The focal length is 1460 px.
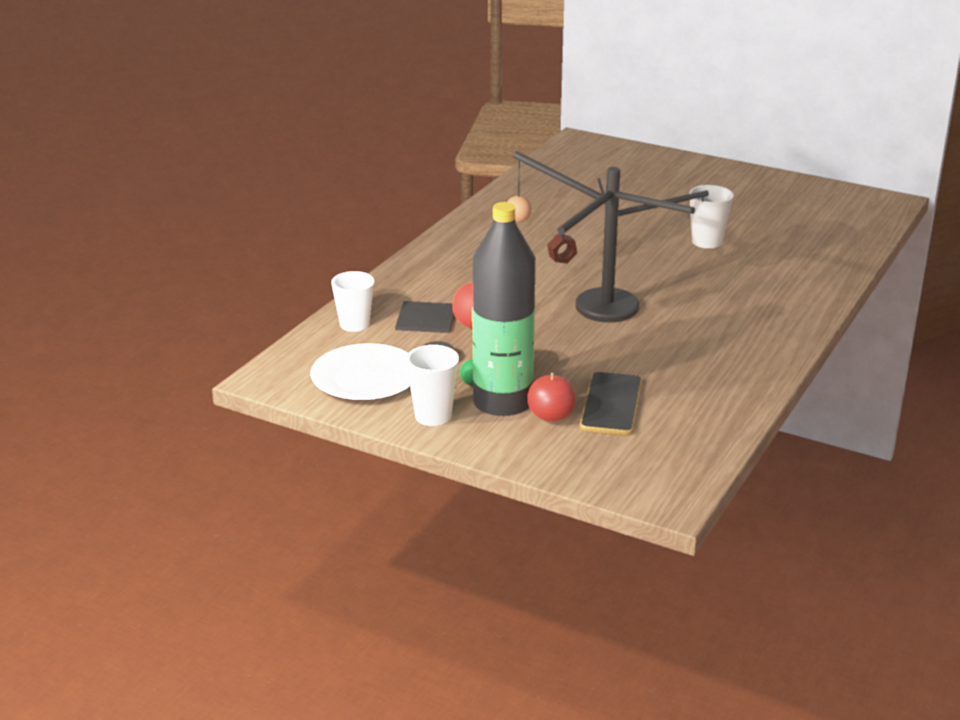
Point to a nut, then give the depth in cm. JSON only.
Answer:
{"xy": [567, 253], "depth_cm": 221.6}

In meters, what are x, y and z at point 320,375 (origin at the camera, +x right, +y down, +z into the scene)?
(-0.239, 0.023, 2.194)

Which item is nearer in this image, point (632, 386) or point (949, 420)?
point (632, 386)

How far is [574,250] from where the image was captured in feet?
7.24

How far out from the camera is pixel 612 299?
93.95 inches

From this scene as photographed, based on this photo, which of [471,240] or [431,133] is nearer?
[471,240]

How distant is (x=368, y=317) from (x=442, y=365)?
0.27 meters

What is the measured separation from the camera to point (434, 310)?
2381mm

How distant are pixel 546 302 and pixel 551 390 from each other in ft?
1.24

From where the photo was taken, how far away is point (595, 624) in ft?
8.64

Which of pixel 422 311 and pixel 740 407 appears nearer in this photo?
pixel 740 407

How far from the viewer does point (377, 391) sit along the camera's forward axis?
2.17m

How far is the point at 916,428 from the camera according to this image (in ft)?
10.47

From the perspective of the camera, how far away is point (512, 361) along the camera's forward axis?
2074 millimetres

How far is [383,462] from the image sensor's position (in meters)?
3.08

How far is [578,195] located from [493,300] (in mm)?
821

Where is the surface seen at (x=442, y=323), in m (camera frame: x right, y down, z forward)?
(-0.060, -0.058, 2.344)

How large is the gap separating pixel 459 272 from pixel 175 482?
0.88m
